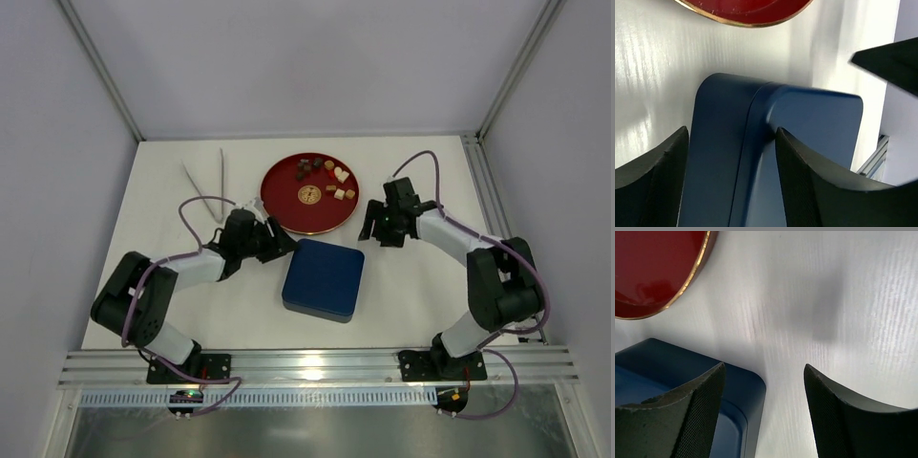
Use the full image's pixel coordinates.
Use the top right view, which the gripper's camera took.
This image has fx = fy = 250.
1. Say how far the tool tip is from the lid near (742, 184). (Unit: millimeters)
32
